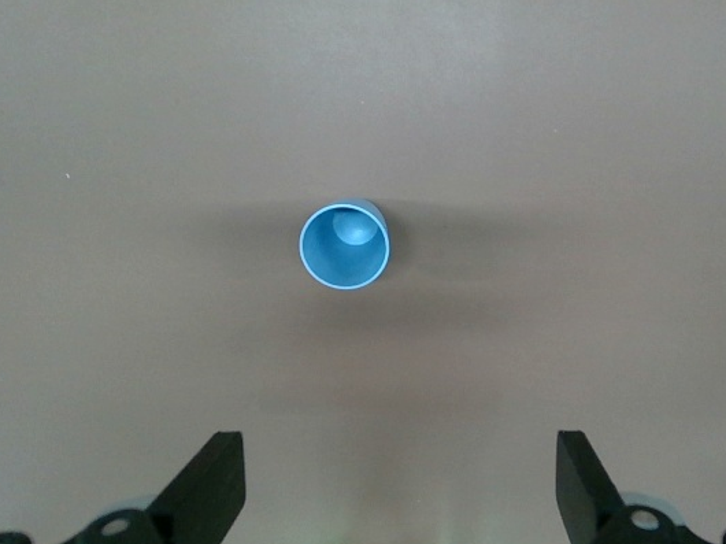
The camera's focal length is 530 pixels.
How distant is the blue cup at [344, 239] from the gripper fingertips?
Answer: The gap is 0.419m.
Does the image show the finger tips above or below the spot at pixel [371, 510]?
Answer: In the image, the finger tips are above the spot at pixel [371, 510].
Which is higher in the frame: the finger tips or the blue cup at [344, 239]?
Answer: In the frame, the blue cup at [344, 239] appears higher than the finger tips.
